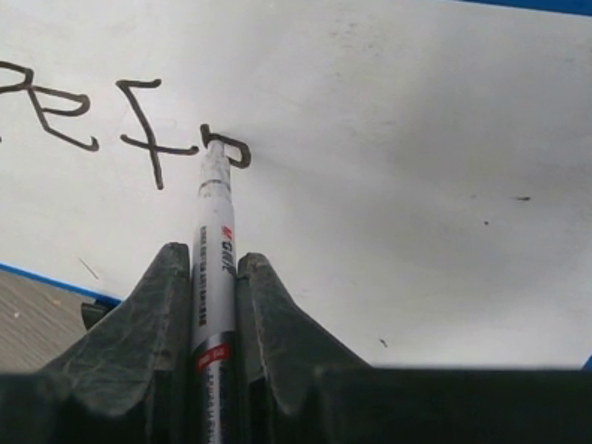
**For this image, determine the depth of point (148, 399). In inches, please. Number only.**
2.6

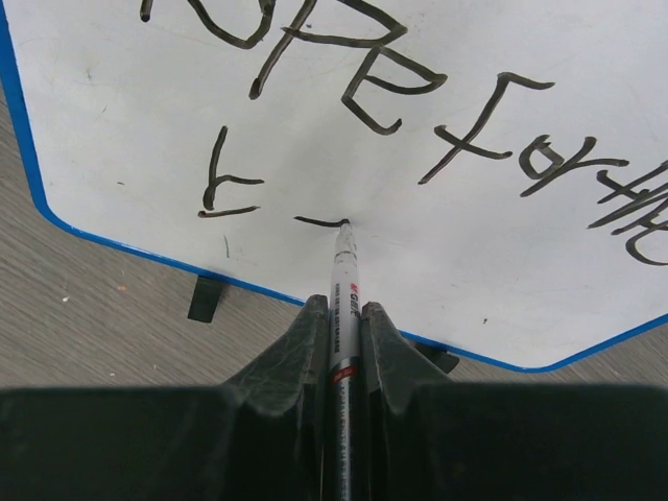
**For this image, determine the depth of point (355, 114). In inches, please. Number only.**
5.8

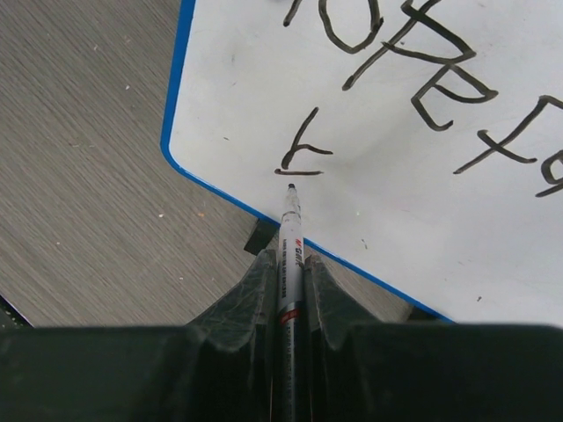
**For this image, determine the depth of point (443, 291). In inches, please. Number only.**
10.2

